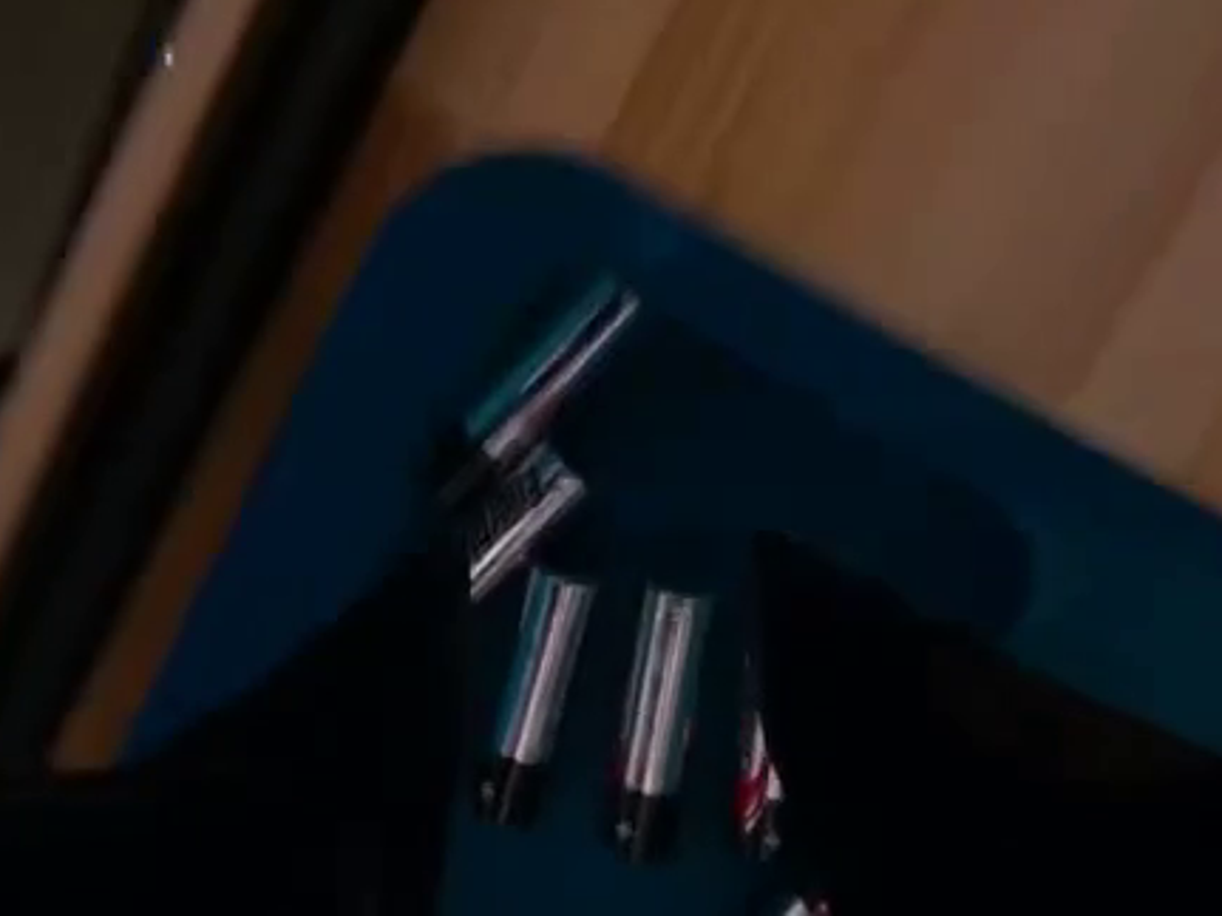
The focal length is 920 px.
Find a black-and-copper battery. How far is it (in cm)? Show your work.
Position in the image: (559, 599)
Endpoints: (502, 820), (564, 579)
Apparent size = √((564 - 502)² + (820 - 579)²) = 249 px
True size ≈ 4.7 cm
Distance = focal length × true size / apparent size = 920 × 4.7 / 249 = 17.4 cm
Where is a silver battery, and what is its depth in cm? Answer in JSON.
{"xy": [540, 492], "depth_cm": 16.3}
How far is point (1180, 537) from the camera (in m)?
0.154
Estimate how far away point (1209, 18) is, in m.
0.145
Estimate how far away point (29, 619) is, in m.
0.177
